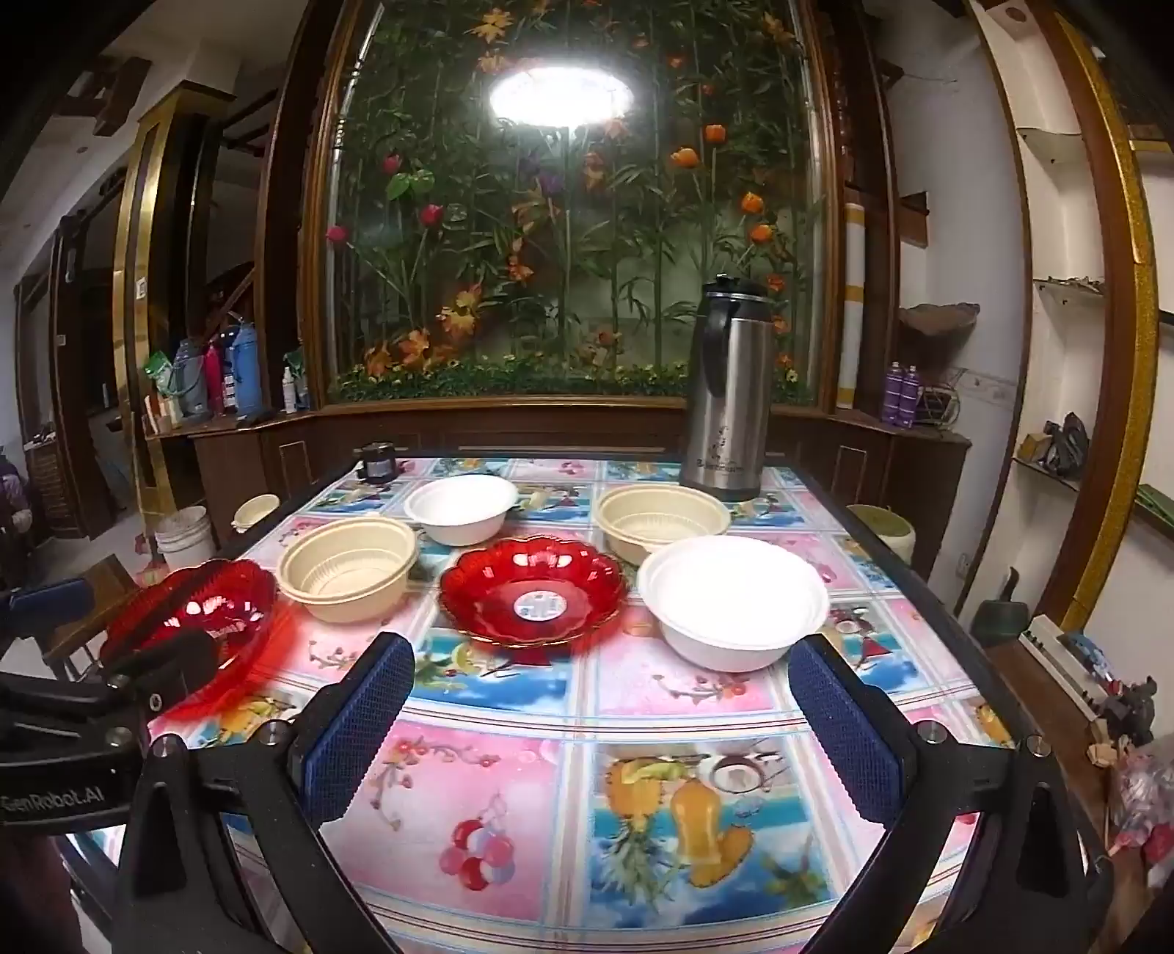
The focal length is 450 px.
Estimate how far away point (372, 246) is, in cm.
122.3
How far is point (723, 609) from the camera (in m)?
0.38
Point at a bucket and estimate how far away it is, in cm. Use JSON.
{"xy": [894, 531], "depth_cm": 111.5}
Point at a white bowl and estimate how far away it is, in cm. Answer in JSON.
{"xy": [731, 601], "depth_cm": 38.5}
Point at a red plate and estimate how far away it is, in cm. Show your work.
Location: (536, 591)
Edge pixels: (439, 599), (625, 584)
Apparent span = √((625 − 439)² + (599 − 584)²) = 187 px
Physical span ≈ 15.6 cm
Depth = focal length × physical span ÷ apparent span = 450 × 15.6 ÷ 187 = 37.5 cm
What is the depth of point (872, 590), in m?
0.41
